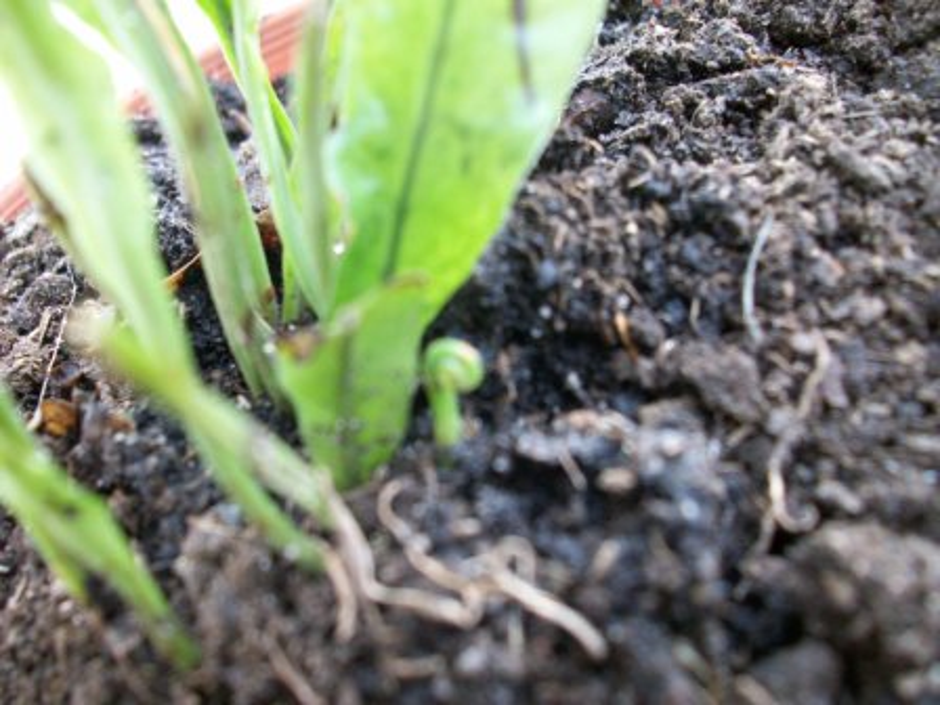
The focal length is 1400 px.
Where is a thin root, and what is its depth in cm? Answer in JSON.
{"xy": [485, 582], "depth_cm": 17.3}
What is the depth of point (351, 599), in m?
0.173
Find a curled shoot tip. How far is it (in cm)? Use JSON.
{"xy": [450, 385], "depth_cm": 18.3}
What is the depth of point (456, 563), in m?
0.176
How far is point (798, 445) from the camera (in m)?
0.193
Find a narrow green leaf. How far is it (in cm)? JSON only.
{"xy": [225, 443], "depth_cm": 16.1}
